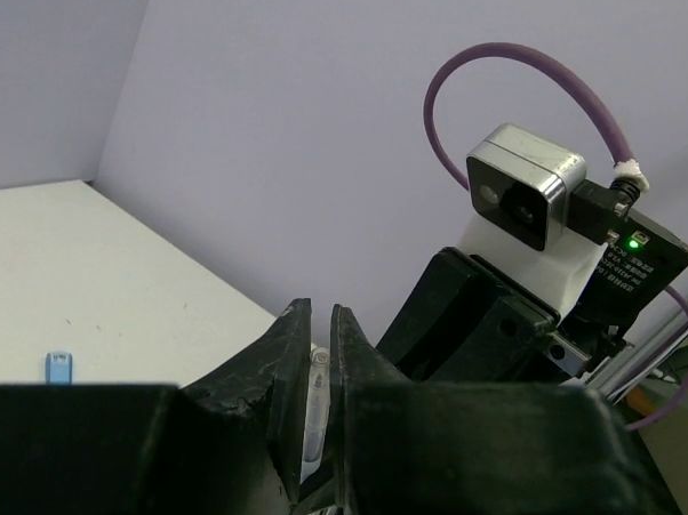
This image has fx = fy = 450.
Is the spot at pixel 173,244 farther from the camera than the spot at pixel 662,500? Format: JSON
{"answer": false}
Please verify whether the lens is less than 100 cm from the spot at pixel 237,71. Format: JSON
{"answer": true}
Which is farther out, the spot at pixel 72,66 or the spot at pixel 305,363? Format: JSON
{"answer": "spot at pixel 72,66"}
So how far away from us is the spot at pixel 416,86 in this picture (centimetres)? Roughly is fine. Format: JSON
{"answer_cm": 69}
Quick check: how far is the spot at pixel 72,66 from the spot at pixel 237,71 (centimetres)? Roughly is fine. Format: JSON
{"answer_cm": 26}
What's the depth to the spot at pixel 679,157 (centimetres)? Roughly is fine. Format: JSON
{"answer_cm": 61}
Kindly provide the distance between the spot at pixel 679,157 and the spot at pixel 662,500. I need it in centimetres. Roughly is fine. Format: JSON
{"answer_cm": 322}
